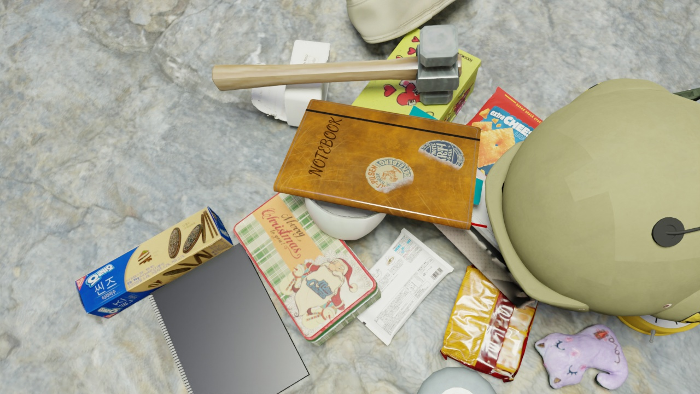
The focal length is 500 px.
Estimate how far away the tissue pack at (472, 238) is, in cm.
64.2
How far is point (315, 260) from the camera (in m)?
0.65
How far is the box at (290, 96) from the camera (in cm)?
75.4
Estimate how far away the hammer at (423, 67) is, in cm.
65.5
